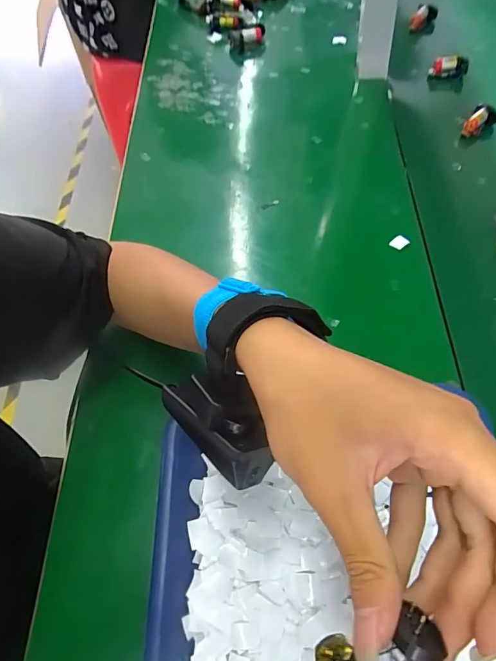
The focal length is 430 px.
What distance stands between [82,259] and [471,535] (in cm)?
29.6

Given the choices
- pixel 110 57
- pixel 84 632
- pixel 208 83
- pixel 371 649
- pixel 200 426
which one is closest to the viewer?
pixel 371 649

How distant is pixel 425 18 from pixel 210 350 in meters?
0.77

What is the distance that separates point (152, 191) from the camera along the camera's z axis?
551 millimetres

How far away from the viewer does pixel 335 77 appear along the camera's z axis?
0.67m

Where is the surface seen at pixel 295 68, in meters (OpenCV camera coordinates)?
(0.074, -0.372, 0.686)

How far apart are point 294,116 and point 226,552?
55.1 cm

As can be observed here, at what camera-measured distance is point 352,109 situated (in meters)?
0.62

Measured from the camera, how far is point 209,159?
0.57 m

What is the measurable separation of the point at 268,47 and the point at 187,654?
792mm

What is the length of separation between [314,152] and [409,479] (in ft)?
1.62

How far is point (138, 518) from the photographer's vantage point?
32.6 centimetres

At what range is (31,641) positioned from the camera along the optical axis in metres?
0.29

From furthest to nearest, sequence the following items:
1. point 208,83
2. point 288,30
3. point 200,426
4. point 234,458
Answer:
point 288,30 > point 208,83 > point 200,426 > point 234,458

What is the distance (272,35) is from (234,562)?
768 mm

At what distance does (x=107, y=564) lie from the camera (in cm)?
31.5

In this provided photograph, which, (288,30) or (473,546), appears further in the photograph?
(288,30)

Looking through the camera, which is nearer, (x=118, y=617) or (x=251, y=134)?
(x=118, y=617)

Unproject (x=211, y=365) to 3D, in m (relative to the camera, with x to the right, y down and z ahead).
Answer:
(-0.017, 0.018, 0.209)

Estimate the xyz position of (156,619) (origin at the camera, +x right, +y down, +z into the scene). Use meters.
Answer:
(-0.061, 0.189, 0.259)

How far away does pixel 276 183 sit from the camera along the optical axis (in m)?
0.54

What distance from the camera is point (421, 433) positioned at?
0.13 m
